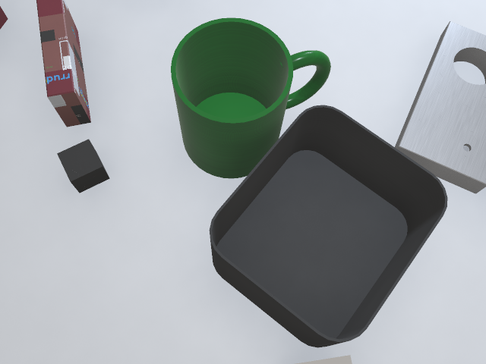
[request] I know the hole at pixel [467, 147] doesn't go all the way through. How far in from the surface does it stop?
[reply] 0.3 cm
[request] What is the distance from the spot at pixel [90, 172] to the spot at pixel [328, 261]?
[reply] 17.9 cm
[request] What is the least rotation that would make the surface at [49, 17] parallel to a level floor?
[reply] 0°
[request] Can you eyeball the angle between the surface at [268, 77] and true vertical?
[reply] 0°
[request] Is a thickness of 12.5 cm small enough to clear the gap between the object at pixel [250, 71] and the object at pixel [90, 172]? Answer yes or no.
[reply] no
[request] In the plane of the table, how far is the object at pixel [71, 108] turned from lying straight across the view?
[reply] 77°
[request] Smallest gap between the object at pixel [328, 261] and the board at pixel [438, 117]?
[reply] 3.2 cm
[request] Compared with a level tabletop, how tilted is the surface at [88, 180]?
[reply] 90°
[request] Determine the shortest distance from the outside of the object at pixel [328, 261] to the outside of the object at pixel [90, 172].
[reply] 9.4 cm
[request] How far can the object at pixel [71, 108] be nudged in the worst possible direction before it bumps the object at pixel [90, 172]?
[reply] 2.6 cm
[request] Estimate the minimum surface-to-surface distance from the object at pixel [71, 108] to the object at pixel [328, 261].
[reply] 13.6 cm
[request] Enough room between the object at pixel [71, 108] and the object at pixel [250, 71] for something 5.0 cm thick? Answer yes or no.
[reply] yes
